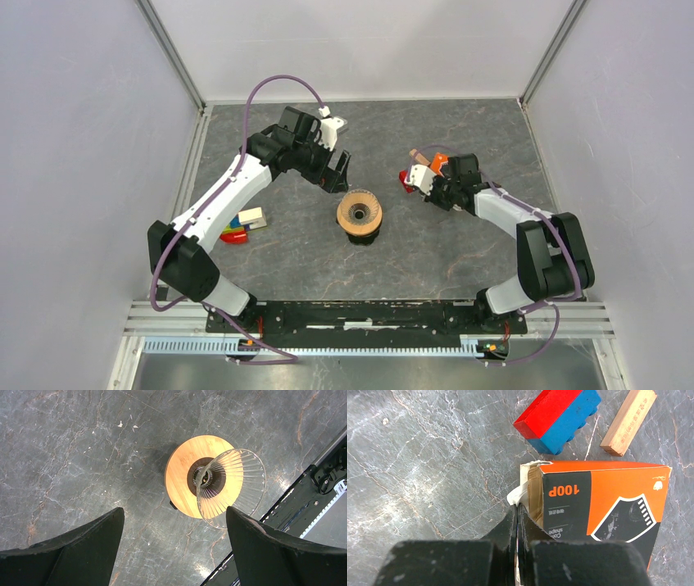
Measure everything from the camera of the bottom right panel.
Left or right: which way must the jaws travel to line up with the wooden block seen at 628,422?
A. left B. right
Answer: B. right
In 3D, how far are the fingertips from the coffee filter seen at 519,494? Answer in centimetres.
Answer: 1.2 centimetres
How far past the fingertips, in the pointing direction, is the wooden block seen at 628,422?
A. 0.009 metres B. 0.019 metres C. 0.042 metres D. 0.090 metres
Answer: D. 0.090 metres
